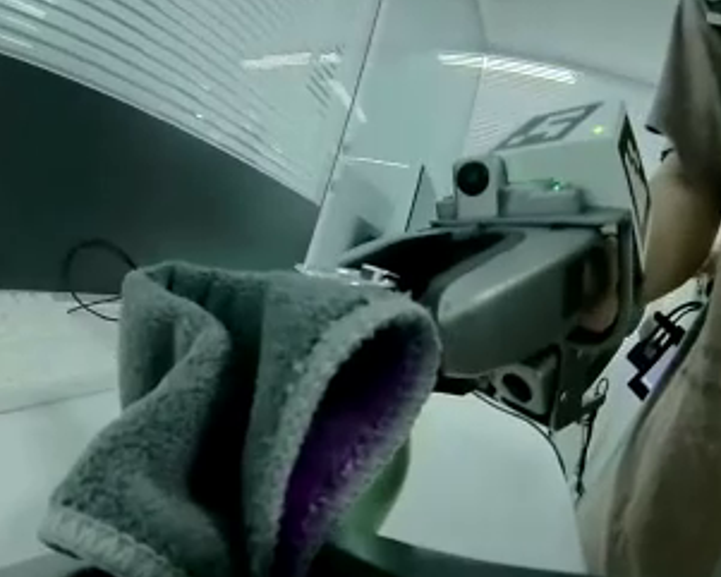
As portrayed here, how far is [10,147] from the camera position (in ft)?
0.778

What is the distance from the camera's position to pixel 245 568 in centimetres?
6.6

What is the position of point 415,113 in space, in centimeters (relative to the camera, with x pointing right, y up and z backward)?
(21.0, 60.2, -127.0)

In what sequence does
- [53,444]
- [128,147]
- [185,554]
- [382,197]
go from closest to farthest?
[185,554] < [53,444] < [128,147] < [382,197]

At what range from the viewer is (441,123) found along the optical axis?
1.583 meters

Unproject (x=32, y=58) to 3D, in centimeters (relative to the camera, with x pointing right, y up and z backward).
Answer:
(-32.7, 27.7, -26.3)

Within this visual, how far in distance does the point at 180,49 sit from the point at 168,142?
16.4cm

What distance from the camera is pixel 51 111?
26.5cm

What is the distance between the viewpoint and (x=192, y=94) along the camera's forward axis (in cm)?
48.6

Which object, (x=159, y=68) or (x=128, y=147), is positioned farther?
(x=159, y=68)

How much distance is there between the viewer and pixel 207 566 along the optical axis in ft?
0.194

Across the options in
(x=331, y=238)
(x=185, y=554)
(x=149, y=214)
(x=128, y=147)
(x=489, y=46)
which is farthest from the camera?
(x=489, y=46)

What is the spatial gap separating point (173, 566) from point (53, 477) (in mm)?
131

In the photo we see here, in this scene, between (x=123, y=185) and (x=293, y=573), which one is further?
(x=123, y=185)

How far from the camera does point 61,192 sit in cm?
30.0

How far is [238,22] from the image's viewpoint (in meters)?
0.517

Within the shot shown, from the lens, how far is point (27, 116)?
9.61 inches

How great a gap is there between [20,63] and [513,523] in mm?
609

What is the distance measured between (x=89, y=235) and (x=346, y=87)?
2.304 ft

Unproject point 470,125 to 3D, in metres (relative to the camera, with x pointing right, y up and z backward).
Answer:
(0.638, 0.900, -2.056)

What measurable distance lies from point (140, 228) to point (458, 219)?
392mm

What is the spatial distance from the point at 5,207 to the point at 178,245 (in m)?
0.247

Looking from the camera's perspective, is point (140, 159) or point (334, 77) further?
point (334, 77)
